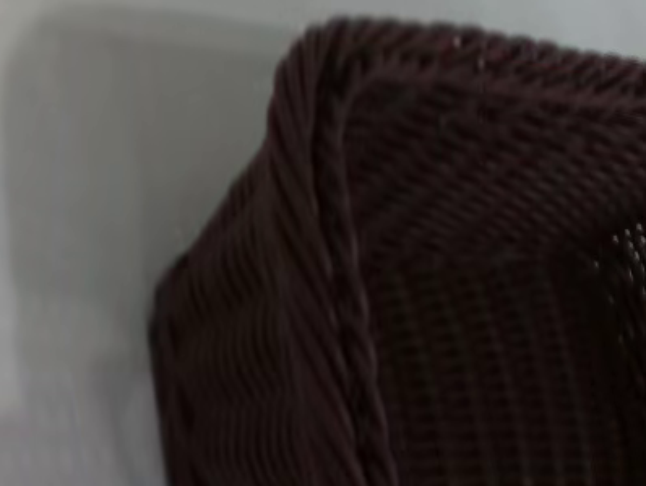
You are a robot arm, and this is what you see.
1. whats closer to the camera point (461,13) or point (198,200)
Reply in plain English.
It looks like point (198,200) is nearer.
2. At what distance from the camera does point (419,451) appear? Reply in plain English.
36.0 cm or so.
3. Depth to point (21,75), please. Reply in plain English.
It's roughly 28.7 cm from the lens.
4. What's the z-distance of point (51,342) from the camera? Reply in plain English.
Roughly 27.8 cm.
5. Point (260,78) is how far from the camera? Reply in plain English.
Estimated at 34.2 cm.
6. Quick one: depth of point (409,8)? Reply in plain English.
Looks like 39.5 cm.
